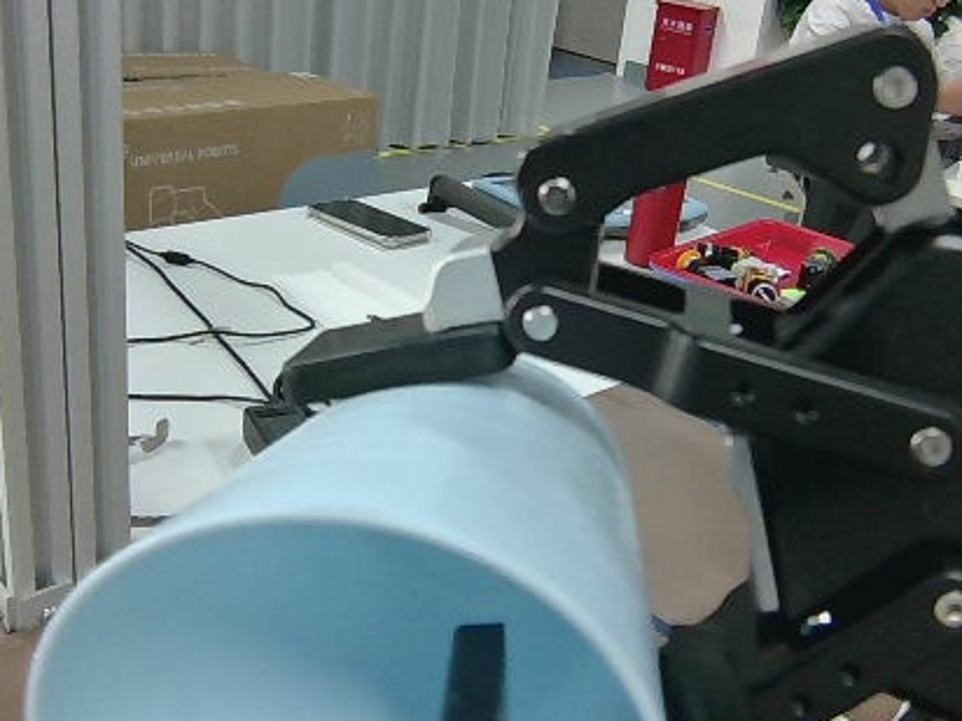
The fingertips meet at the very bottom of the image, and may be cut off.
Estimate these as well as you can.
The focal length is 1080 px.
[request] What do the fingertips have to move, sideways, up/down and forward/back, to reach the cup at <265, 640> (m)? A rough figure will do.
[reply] Should be 0.05 m to the left, 0.00 m up and 0.01 m forward.
